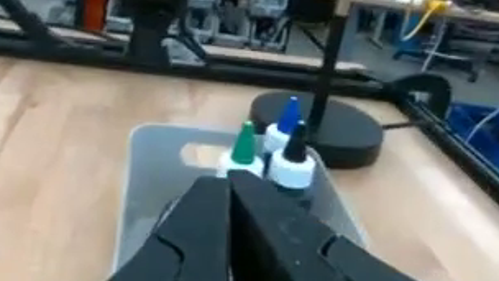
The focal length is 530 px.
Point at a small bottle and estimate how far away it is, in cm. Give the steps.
Pixel: (291, 175)
Edge pixels: (271, 161), (315, 167)
Size in the image = √((315 − 271)² + (167 − 161)²) = 44 px
Physical size ≈ 2.7 cm
Depth = focal length × physical size ÷ size in the image = 530 × 2.7 ÷ 44 = 32.5 cm
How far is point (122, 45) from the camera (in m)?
0.777
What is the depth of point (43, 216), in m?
0.409
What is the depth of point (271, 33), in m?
2.329
